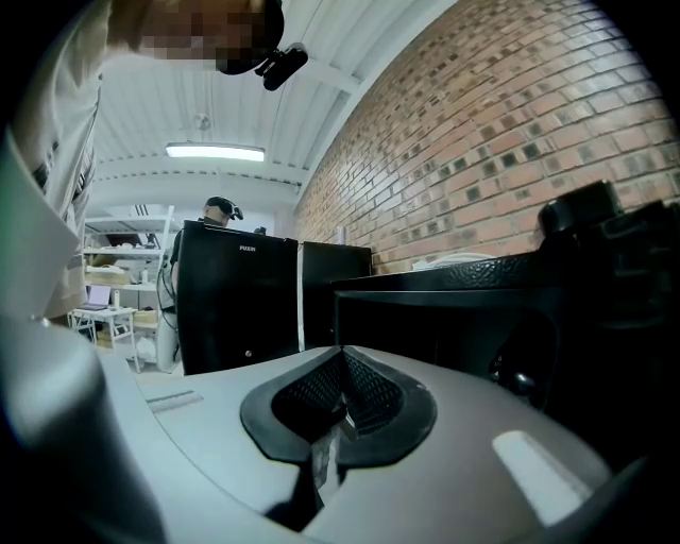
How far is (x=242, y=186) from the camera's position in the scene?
2356 mm

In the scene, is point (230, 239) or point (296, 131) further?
point (296, 131)

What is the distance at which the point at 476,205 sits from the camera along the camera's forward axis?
374 mm

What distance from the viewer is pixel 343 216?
3.695ft

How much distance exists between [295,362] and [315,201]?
1.89 meters

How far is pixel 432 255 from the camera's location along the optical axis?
20.44 inches

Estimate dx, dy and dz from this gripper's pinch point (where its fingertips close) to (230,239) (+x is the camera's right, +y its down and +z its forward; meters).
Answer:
(-0.346, -0.145, 0.338)

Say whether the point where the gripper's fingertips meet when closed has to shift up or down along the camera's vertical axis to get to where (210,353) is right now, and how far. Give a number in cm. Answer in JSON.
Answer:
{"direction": "down", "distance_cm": 19.5}

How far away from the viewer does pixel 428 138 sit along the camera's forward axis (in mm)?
490

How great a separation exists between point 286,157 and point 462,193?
256.1cm

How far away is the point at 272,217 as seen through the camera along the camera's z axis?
2.84 meters

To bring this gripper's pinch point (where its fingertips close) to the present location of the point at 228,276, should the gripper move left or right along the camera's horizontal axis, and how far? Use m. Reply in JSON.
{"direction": "left", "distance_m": 0.341}

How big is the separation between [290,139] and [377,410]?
102.22 inches

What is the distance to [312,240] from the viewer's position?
1778mm

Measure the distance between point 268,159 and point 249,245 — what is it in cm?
242.2

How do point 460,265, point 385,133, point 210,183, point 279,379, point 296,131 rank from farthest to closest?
point 210,183 → point 296,131 → point 385,133 → point 460,265 → point 279,379

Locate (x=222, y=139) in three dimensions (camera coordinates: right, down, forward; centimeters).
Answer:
(-160.7, -174.3, 150.9)

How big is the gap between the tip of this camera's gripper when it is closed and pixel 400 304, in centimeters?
9.1

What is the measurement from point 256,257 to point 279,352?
35.2 centimetres

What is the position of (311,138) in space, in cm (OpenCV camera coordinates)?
(-40.1, -175.2, 179.4)

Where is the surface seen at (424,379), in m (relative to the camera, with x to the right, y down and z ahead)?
(0.040, 0.054, 0.063)

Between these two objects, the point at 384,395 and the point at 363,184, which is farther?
the point at 363,184

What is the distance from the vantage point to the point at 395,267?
682 mm

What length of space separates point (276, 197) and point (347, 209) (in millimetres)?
2125

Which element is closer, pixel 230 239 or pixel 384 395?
pixel 384 395

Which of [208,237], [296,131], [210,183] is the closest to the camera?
[208,237]

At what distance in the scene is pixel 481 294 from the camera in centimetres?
8.7
